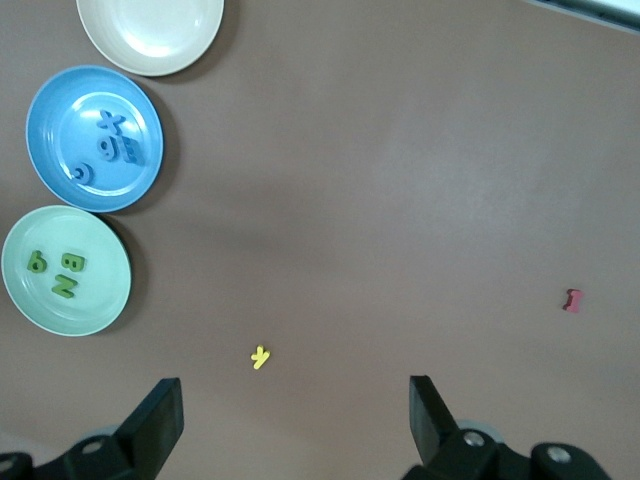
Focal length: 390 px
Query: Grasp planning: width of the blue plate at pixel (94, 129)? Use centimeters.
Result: about 19.3cm
